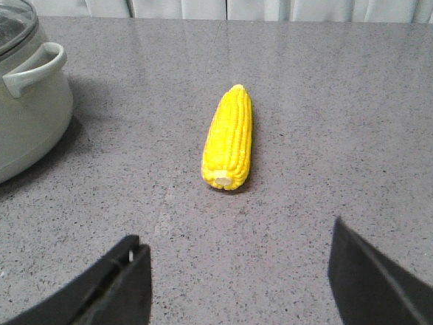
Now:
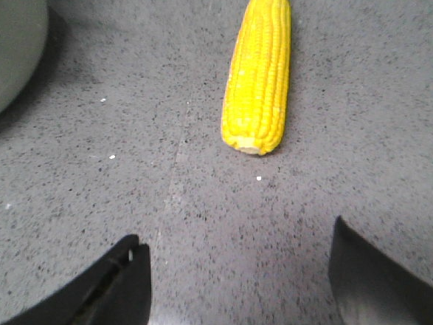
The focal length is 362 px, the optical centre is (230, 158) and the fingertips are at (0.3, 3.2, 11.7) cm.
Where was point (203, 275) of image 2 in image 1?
[186, 278]
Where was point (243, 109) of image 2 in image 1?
[217, 150]
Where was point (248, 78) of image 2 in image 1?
[221, 133]
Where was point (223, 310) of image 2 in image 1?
[203, 303]
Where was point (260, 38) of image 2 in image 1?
[229, 112]
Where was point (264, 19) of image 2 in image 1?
[232, 103]
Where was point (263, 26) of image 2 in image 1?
[231, 106]
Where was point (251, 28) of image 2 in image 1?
[223, 108]
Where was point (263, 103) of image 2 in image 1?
[232, 146]
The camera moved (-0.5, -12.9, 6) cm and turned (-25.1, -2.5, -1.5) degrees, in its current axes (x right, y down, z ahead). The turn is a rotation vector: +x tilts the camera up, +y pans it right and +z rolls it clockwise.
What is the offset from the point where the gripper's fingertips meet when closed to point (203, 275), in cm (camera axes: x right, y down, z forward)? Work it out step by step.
Match in image 1: (186, 278)
Lens distortion: small
Corrected for the turn = (186, 278) rotated by (25.1, 2.5, 1.5) degrees = (203, 114)
Disparity in y = 114 - 275 = -161 px
Pixels from centre = 114 - 158 = -44 px
Depth = (focal length · move down - pixels from centre · move ahead) / disparity = (362 · (-12.9) - (-44) · 6) / (-161) = (-4669.8 - (-264)) / (-161) = -4405.8 / (-161) = 27.4 cm
Right of the camera = (x - centre x) · depth / focal length = (203 - 230) · 27.4 / 362 = -2.0 cm
Down from the camera = (y - centre y) · depth / focal length = (275 - 158) · 27.4 / 362 = 8.9 cm
From the fingertips = (right, down, depth) - fingertips = (-2.0, 8.9, 27.4) - (0.3, 3.2, 11.7) = (-2.3, 5.7, 15.7) cm
Between the fingers? no
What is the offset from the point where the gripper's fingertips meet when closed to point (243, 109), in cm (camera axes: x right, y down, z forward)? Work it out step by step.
Match in image 1: (217, 150)
Lens distortion: small
Corrected for the turn = (217, 150) rotated by (25.1, 2.5, 1.5) degrees = (235, -22)
Disparity in y = -22 - 109 = -131 px
Pixels from centre = -22 - 158 = -180 px
Depth = (focal length · move down - pixels from centre · move ahead) / disparity = (362 · (-12.9) - (-180) · 6) / (-131) = (-4669.8 - (-1080)) / (-131) = -3589.8 / (-131) = 27.4 cm
Right of the camera = (x - centre x) · depth / focal length = (243 - 230) · 27.4 / 362 = 1.0 cm
Down from the camera = (y - centre y) · depth / focal length = (109 - 158) · 27.4 / 362 = -3.7 cm
From the fingertips = (right, down, depth) - fingertips = (1.0, -3.7, 27.4) - (0.3, 3.2, 11.7) = (0.7, -6.9, 15.7) cm
Between the fingers? no
